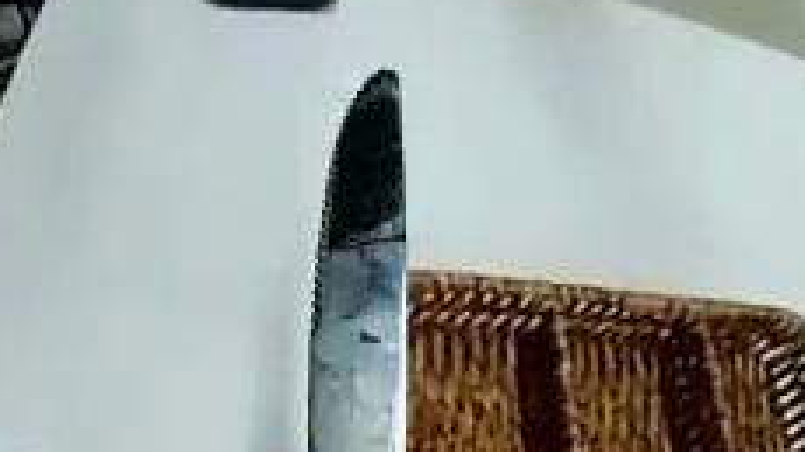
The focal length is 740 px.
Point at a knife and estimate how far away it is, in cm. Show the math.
Pixel: (358, 376)
Edge pixels: (309, 439), (404, 439)
Size in pixels = 404 - 309 = 95 px
True size ≈ 1.5 cm
Distance = focal length * true size / size in pixels = 740 * 1.5 / 95 = 11.7 cm
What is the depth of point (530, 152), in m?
0.449
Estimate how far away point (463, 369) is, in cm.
35.3
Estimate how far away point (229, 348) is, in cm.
34.0
